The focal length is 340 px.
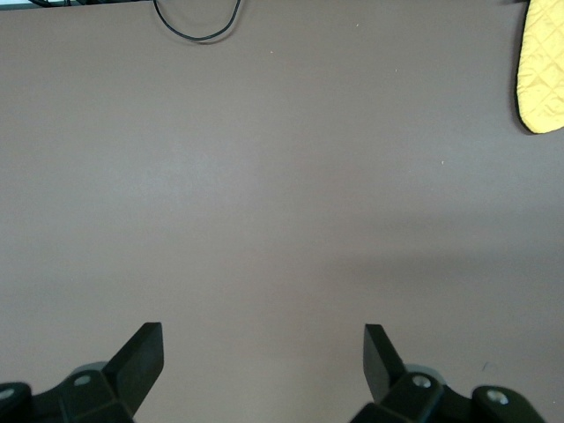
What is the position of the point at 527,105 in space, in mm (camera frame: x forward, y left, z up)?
(571, -409, 186)

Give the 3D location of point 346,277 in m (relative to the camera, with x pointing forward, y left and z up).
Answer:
(0.615, -0.112, -0.111)

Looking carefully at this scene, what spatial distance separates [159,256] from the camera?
62.8 centimetres

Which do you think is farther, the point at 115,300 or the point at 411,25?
the point at 115,300

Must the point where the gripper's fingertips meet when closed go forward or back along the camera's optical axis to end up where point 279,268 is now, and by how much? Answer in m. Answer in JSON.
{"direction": "forward", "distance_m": 0.455}

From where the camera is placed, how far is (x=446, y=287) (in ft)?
2.003

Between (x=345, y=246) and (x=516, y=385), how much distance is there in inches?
15.93

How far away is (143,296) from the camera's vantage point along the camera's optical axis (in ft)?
2.082

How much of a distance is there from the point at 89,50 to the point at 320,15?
0.419 m

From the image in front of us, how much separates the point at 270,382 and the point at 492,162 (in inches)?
22.19

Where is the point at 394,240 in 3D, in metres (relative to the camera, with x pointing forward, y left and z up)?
(0.608, -0.195, -0.044)

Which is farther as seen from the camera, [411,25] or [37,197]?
[37,197]

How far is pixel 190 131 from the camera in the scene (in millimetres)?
612

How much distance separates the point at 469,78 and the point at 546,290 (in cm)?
39.9

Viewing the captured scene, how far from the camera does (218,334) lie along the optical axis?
24.91 inches

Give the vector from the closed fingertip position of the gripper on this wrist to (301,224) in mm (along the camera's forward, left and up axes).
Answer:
(447, -41, 46)

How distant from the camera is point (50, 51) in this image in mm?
615

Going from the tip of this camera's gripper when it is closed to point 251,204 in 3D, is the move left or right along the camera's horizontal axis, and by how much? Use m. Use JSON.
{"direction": "left", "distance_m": 0.049}

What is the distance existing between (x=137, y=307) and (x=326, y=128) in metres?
0.479

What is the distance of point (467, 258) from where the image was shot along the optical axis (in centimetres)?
60.6

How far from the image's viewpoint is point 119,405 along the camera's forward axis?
0.285 ft

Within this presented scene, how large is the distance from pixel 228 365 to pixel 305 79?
0.539 m

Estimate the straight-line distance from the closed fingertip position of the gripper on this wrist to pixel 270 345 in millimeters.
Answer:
498

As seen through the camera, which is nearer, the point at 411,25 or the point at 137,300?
the point at 411,25

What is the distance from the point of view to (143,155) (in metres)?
0.619
